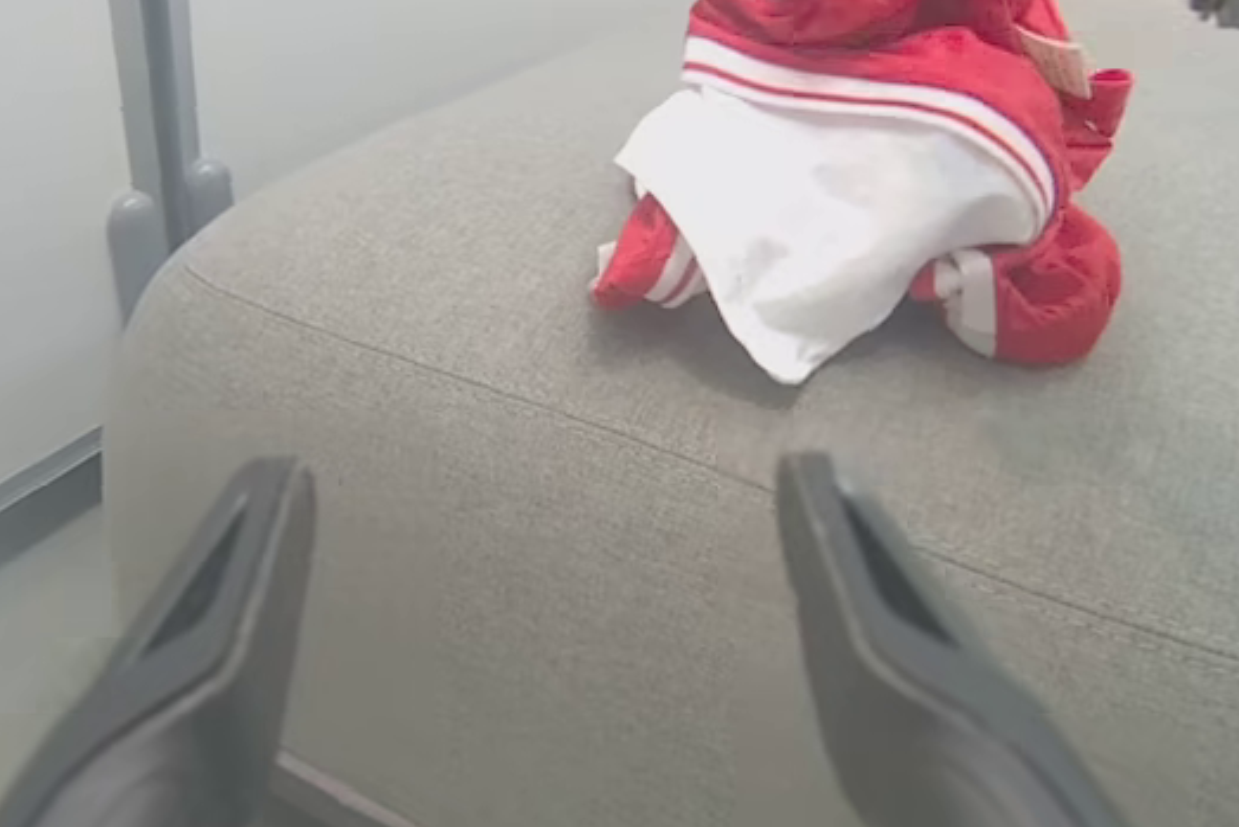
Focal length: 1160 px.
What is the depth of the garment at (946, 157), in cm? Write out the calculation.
True size ~ 16.9 cm
Edge pixels: (690, 32), (1109, 237)
Apparent size = sqrt((1109 - 690)**2 + (237 - 32)**2) = 466 px
Distance = focal length * true size / apparent size = 1160 * 16.9 / 466 = 42.1 cm
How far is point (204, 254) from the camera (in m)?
0.515
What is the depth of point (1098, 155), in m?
0.440
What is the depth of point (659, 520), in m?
0.394
